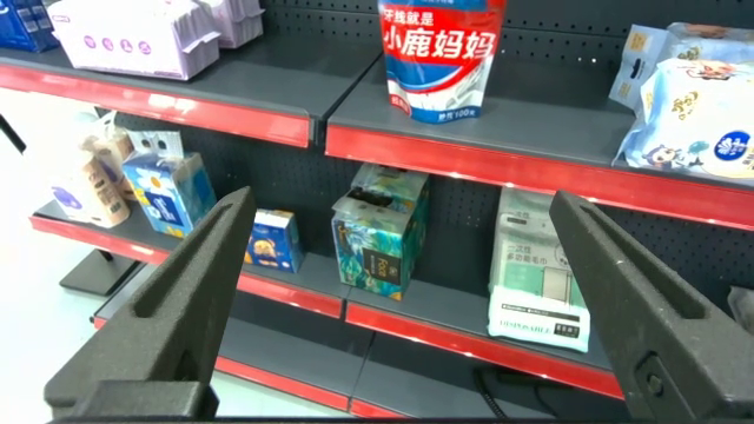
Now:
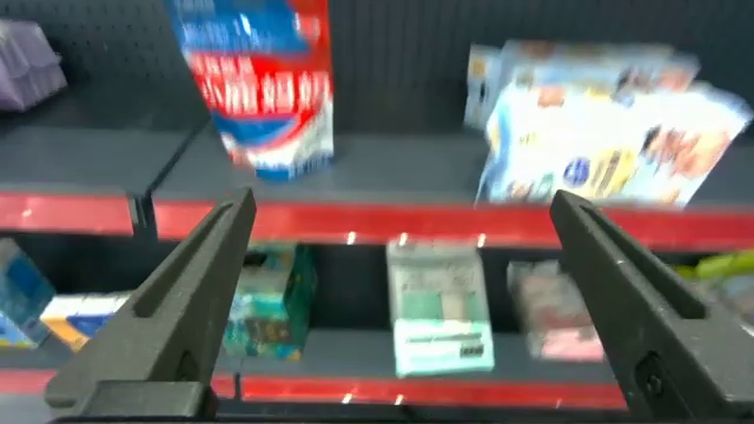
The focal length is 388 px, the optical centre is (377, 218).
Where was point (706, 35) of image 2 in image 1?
out of view
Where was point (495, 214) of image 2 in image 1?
[631, 176]
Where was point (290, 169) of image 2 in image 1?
[441, 113]
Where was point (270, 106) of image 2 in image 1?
[438, 57]
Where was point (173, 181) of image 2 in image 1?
[344, 112]
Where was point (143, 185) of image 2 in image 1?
[321, 111]
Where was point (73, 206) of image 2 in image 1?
[269, 120]
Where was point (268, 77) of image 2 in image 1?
[442, 32]
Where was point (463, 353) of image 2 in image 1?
[557, 331]
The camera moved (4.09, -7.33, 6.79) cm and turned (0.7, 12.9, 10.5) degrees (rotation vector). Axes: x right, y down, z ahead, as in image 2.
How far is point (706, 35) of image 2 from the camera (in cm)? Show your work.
Same point in image 1: out of view, so can't triangulate
Depth ≈ 57.5 cm
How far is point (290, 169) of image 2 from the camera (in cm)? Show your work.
Same point in image 1: (441, 113)
Lens distortion: small
Without the rotation = (441, 113) rotated by (-0.7, -12.9, -10.5) degrees = (334, 117)
Shift in y = 117 − 169 = -52 px
Pixels from centre = 117 − 218 = -101 px
Depth = (focal length × move down − pixels from centre × move ahead) ÷ shift = (388 × (-7.33) − (-101) × 6.79) ÷ (-52) = (-2844.04 − (-685.79)) ÷ (-52) = -2158.25 ÷ (-52) = 41.5 cm
